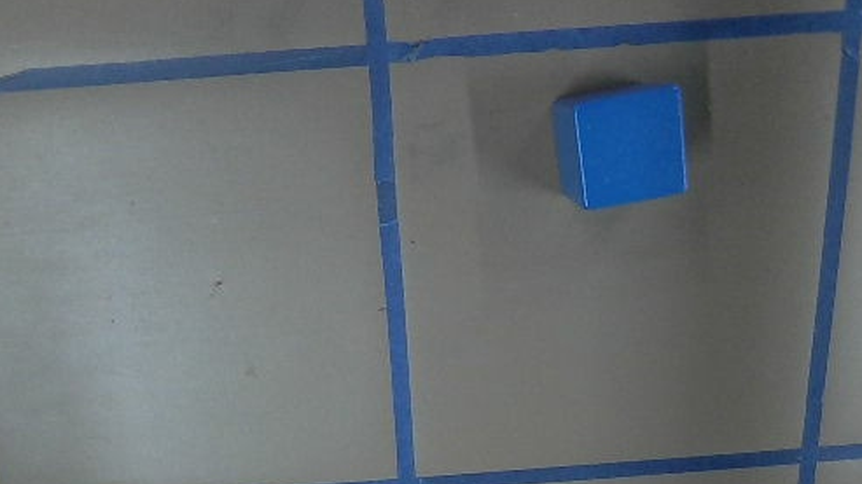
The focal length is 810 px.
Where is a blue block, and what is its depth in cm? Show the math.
Location: (621, 138)
Endpoints: (613, 91), (632, 202)
Apparent span = √((632 - 613)² + (202 - 91)²) = 113 px
Actual span ≈ 5.0 cm
Distance from the camera = focal length · actual span / apparent span = 810 · 5.0 / 113 = 35.8 cm
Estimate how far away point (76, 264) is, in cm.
42.5
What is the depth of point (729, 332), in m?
0.450
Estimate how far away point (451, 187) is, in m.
0.419
